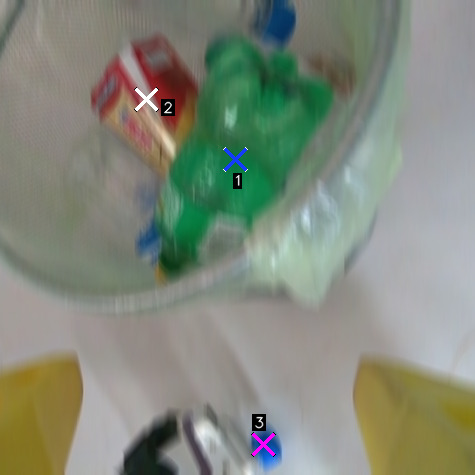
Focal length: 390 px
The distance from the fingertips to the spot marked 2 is 19.0 centimeters.
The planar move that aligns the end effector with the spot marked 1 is 0.8 centimeters to the right and 2.4 centimeters up.
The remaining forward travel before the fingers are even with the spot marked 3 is 17.2 centimeters.
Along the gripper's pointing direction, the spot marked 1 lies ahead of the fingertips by 10.5 centimeters.
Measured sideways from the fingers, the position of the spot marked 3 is 4.5 centimeters to the right.
